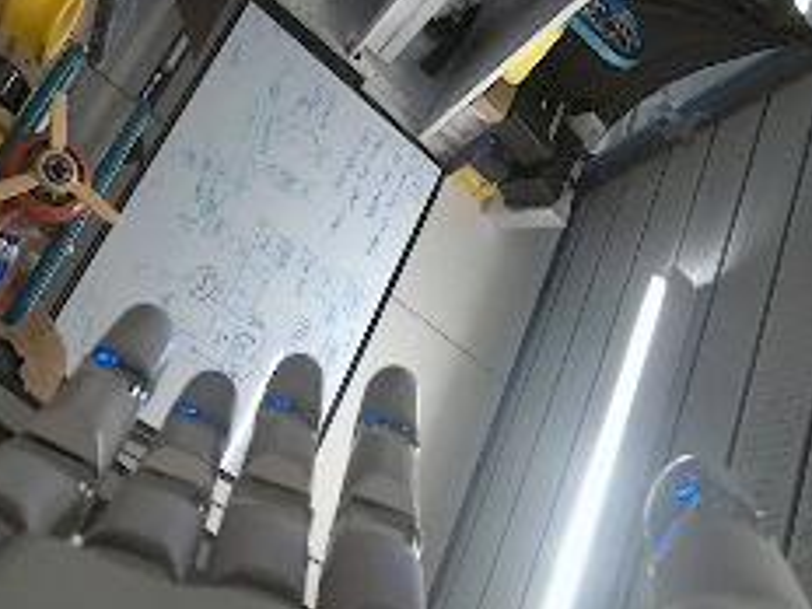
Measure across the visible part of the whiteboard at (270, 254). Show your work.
Actual size ≈ 71.6 cm
Endpoints: (143, 178), (372, 315)
Size in the image = √((372 − 143)² + (315 − 178)²) = 267 px
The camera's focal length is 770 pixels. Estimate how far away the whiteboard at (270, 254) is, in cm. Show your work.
Distance from the camera = focal length × actual size / size in the image = 770 × 71.6 / 267 = 206.5 cm
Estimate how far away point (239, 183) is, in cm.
213.3
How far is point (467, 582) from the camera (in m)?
2.511
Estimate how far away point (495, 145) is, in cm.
247.4
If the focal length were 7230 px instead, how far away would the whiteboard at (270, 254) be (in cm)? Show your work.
Distance from the camera = focal length × actual size / size in the image = 7230 × 71.6 / 267 = 1938.8 cm
